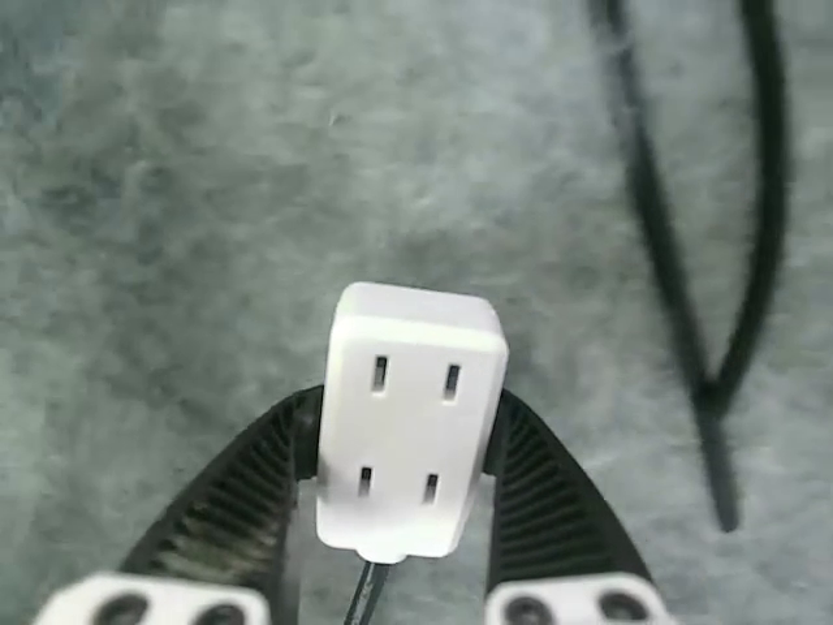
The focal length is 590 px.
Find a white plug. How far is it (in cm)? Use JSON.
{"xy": [418, 357], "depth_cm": 10.8}
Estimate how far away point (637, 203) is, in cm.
12.9
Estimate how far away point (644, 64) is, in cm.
12.2
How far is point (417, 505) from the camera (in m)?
0.121
